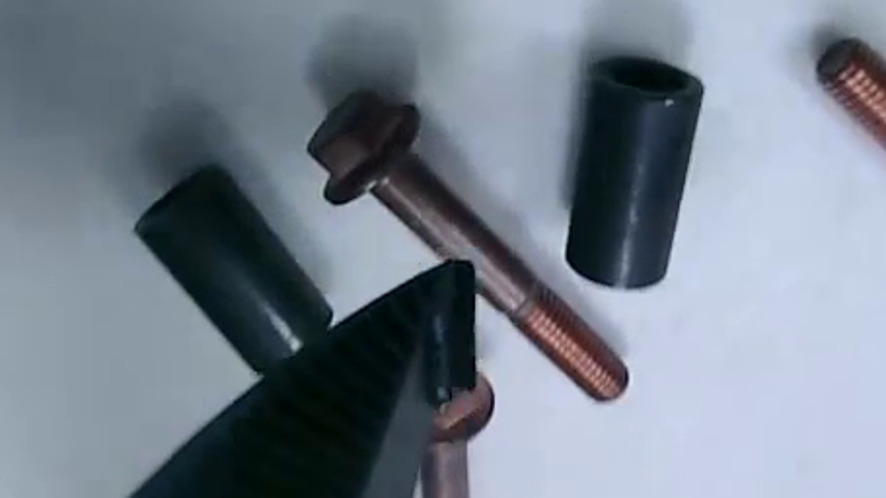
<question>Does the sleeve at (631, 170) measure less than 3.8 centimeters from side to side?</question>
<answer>yep</answer>
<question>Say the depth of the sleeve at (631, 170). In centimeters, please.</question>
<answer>About 12.9 centimeters.</answer>
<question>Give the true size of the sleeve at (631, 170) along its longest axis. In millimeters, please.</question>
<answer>36 millimeters end to end.</answer>
